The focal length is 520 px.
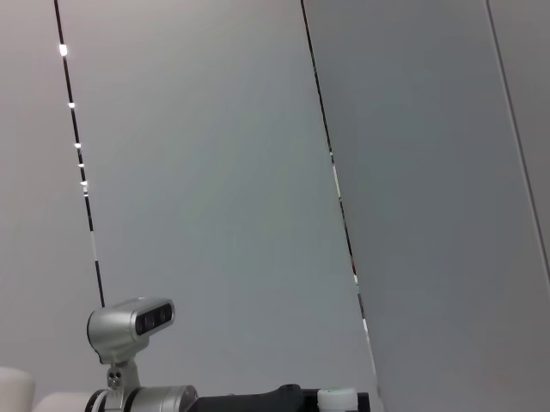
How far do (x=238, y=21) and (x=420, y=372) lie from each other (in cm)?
61.9

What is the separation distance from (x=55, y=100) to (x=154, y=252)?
0.852 ft

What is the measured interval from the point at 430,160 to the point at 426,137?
0.097 feet

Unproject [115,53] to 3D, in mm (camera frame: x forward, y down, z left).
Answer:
(793, -233, 249)

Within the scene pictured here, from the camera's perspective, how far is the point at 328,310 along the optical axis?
85.6 centimetres

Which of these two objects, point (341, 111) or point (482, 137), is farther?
point (341, 111)

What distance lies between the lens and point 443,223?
647mm

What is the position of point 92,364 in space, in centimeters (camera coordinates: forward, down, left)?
(72.8, 21.8, 26.1)

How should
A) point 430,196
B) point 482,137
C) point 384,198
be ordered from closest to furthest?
point 482,137 < point 430,196 < point 384,198

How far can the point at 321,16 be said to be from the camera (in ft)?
2.823

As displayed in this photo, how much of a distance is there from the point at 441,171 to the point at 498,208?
0.097 m

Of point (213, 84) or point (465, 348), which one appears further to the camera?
point (213, 84)

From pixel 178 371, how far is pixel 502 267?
1.539 feet

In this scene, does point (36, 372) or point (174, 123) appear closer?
point (36, 372)

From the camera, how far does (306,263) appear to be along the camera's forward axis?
0.851 meters

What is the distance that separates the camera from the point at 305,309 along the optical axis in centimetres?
84.1

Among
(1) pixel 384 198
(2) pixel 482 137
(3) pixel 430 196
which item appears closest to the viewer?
(2) pixel 482 137

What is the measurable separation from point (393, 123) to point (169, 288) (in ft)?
1.313

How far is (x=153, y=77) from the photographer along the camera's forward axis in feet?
2.646

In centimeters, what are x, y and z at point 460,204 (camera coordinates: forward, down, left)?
(61.4, -0.3, -21.1)

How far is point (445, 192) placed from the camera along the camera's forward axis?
63.5 cm

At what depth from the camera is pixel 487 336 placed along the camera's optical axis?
1.985 ft

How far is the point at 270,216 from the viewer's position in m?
0.840
